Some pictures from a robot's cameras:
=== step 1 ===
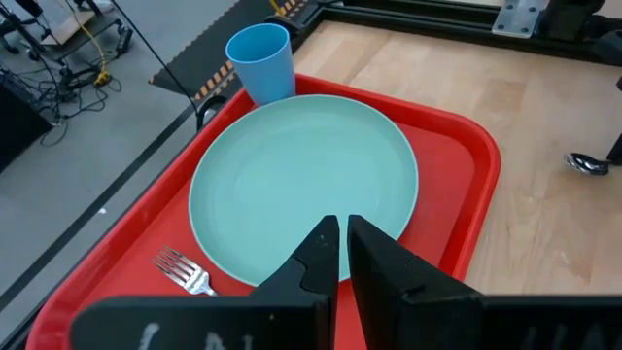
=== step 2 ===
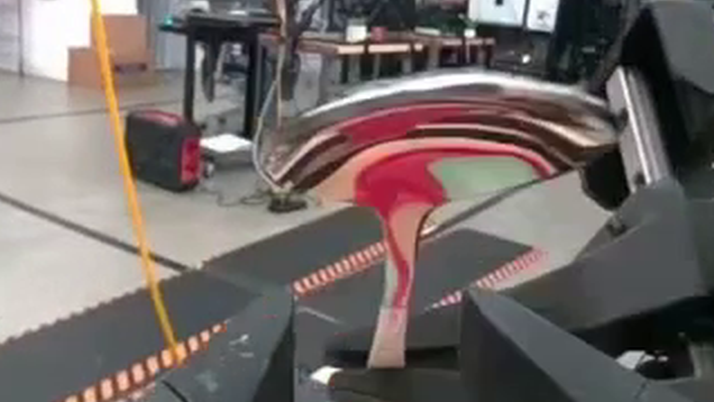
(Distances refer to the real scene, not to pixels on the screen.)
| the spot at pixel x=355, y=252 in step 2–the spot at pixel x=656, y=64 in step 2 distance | 305.6 cm. |
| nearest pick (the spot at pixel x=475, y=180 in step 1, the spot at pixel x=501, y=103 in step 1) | The spot at pixel x=475, y=180 in step 1. |
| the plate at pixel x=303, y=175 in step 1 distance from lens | 37.9 cm. |
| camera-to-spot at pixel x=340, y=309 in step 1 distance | 28.9 cm. |
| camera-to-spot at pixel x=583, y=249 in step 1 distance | 28.2 cm. |
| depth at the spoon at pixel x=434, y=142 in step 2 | 16.1 cm. |
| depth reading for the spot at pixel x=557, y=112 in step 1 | 36.7 cm. |
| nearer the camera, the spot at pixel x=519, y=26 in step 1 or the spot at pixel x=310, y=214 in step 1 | The spot at pixel x=310, y=214 in step 1. |
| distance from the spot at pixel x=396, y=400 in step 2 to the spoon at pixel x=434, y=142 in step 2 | 5.5 cm. |
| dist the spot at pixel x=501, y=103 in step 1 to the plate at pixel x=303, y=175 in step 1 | 26.2 cm. |
